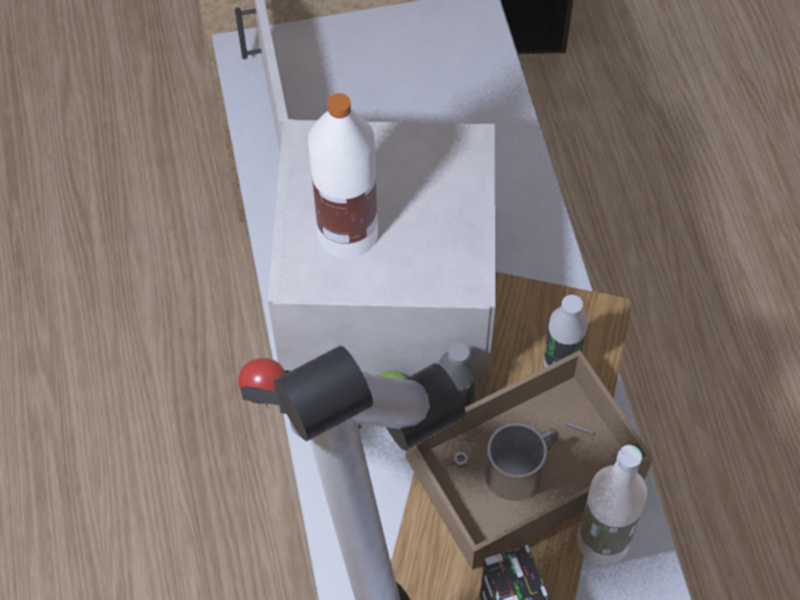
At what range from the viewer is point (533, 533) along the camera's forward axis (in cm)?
215.3

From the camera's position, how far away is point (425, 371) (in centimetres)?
171.9

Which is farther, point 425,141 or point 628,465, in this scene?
point 425,141

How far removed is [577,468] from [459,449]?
0.586 ft

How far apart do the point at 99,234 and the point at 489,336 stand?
49.60 inches

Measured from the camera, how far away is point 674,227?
316.0 centimetres

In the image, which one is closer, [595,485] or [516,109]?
[595,485]

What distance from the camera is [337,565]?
2149 mm

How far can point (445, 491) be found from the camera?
2.20 meters

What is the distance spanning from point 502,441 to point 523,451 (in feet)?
0.16

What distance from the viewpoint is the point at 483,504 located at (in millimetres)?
2191

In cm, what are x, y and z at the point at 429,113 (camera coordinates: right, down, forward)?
(5.1, -32.1, 255.5)

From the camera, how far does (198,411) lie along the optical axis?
9.674ft

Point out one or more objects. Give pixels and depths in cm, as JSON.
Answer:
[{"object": "bottle", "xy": [613, 509], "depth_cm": 197.9}]

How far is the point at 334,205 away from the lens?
202.7cm

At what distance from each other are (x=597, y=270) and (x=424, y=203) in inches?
39.13

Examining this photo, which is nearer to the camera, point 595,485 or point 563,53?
point 595,485

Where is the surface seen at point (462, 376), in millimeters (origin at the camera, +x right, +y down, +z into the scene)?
(91, 112, 2166)
